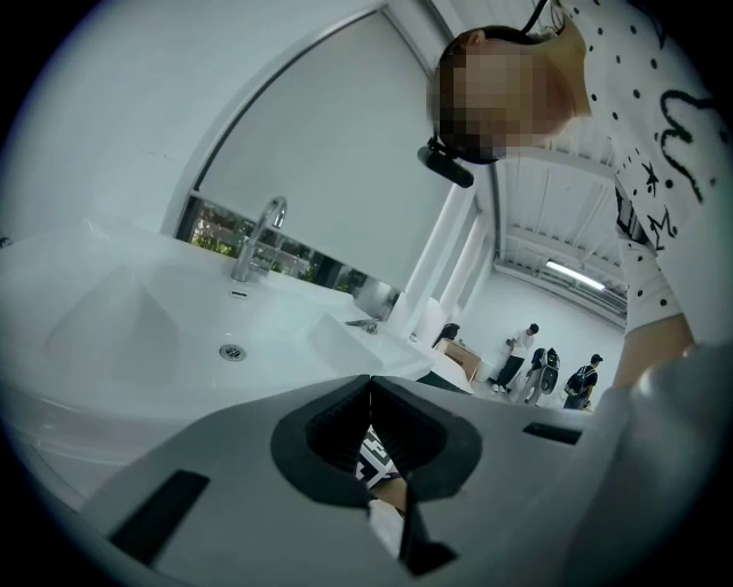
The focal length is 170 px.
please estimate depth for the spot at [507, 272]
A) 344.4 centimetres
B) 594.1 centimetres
A) 344.4 centimetres
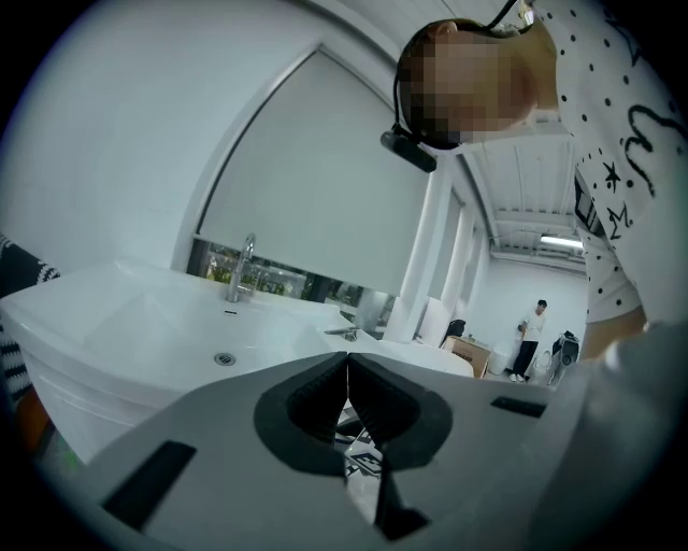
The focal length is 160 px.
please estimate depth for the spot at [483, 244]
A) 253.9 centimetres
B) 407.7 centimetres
A) 253.9 centimetres
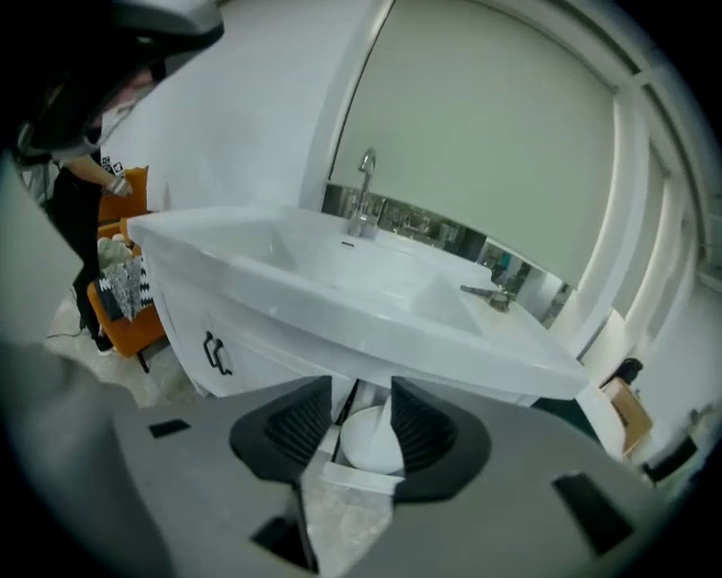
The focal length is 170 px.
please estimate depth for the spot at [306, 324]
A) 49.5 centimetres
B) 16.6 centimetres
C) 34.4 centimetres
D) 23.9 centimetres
B) 16.6 centimetres
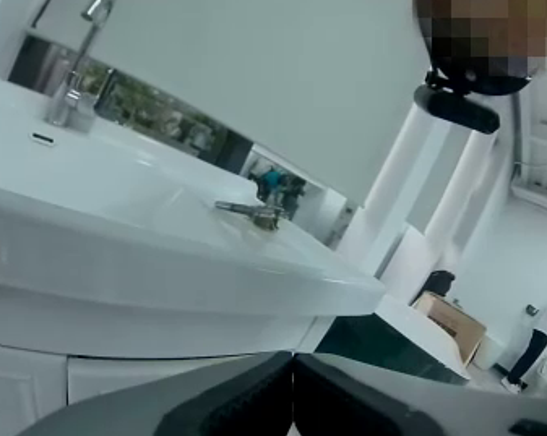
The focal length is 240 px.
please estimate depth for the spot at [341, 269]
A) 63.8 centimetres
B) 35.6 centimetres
B) 35.6 centimetres
